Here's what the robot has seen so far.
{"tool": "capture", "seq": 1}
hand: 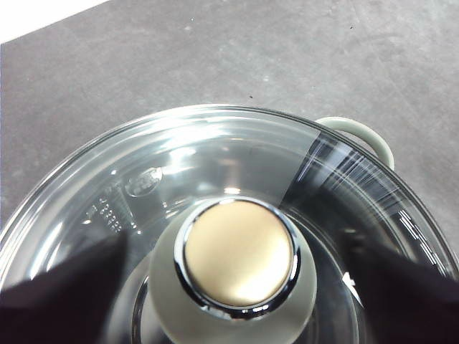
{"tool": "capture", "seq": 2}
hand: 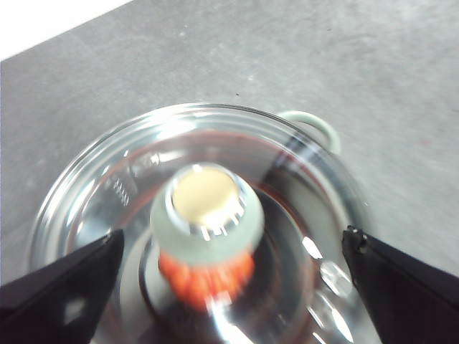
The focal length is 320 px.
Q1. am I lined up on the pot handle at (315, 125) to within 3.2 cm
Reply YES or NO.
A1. NO

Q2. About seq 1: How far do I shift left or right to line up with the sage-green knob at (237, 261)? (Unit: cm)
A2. Right: 0.1 cm

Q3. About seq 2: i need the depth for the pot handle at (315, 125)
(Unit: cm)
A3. 30.5 cm

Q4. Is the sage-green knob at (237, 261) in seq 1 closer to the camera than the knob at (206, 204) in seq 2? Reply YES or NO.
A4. YES

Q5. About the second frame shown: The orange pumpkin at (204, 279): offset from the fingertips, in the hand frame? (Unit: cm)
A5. Left: 2.3 cm, down: 9.5 cm and forward: 9.4 cm

